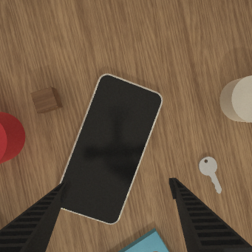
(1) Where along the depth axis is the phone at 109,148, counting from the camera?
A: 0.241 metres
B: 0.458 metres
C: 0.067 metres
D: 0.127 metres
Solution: A
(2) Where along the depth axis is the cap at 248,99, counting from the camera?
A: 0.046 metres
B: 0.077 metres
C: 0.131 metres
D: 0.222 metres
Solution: D
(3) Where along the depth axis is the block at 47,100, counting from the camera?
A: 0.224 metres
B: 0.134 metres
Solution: A
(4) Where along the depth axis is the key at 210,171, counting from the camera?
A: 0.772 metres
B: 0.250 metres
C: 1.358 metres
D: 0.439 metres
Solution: B
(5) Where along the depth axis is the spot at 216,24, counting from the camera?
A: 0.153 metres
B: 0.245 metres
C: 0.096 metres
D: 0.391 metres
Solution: B
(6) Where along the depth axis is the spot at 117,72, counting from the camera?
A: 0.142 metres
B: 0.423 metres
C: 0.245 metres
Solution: C
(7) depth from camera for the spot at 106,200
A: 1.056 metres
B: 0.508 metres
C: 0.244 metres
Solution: C
